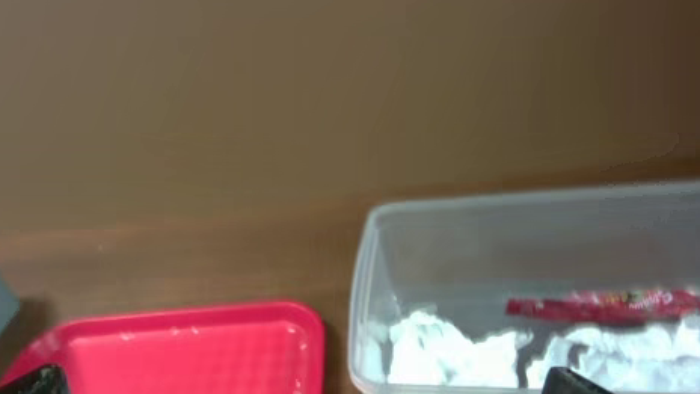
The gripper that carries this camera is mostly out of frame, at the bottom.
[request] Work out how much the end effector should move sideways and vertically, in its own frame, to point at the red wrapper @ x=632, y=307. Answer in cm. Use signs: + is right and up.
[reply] (+24.2, -14.5)
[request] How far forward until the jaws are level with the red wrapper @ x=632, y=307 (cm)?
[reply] 22.9
